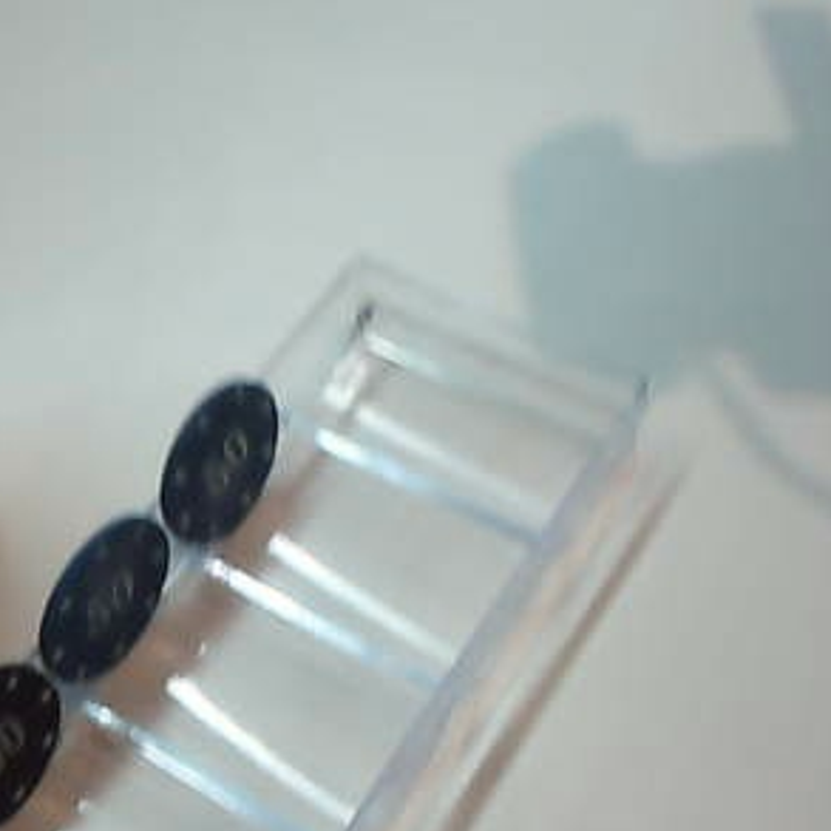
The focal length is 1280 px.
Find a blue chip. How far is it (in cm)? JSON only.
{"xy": [219, 458], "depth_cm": 27.4}
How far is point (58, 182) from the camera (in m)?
0.358
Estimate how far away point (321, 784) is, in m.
0.259
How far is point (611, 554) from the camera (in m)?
0.278
